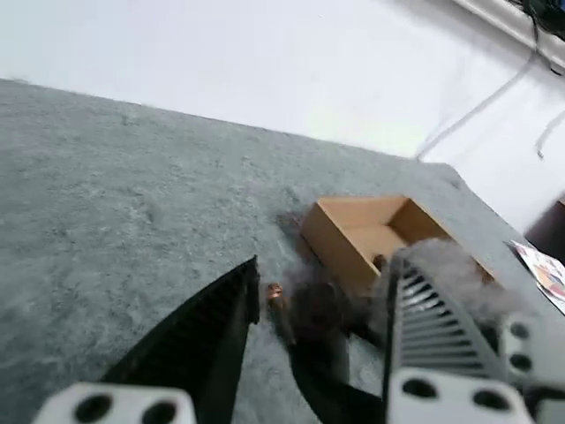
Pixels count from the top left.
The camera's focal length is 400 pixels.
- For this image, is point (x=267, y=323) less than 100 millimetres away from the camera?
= No
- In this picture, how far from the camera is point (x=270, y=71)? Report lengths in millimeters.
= 467
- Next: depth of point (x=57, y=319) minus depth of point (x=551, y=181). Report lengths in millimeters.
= -772
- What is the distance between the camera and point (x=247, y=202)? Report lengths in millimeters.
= 368
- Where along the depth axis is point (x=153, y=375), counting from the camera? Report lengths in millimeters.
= 81
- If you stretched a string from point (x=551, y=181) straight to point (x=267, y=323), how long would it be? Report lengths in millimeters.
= 991
